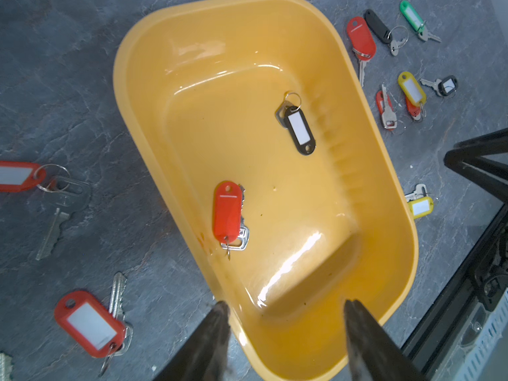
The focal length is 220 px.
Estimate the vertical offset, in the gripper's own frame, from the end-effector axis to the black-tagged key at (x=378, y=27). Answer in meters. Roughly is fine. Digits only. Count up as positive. 0.13
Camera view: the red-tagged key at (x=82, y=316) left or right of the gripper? left
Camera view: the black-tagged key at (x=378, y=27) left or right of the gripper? right
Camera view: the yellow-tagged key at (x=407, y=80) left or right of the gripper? right
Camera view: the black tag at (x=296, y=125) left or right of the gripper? right
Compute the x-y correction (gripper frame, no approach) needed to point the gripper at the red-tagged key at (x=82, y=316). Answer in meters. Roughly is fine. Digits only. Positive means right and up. [-0.14, -0.06]
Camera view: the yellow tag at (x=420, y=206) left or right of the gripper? right
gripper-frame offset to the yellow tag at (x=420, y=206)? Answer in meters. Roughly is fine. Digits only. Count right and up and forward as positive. [0.18, -0.07, 0.19]
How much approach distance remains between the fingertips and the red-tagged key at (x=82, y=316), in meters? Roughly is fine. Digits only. 0.03
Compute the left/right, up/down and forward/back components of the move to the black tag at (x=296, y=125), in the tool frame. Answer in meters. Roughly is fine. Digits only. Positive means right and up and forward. [0.01, 0.04, 0.16]
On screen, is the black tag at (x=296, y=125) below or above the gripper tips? above
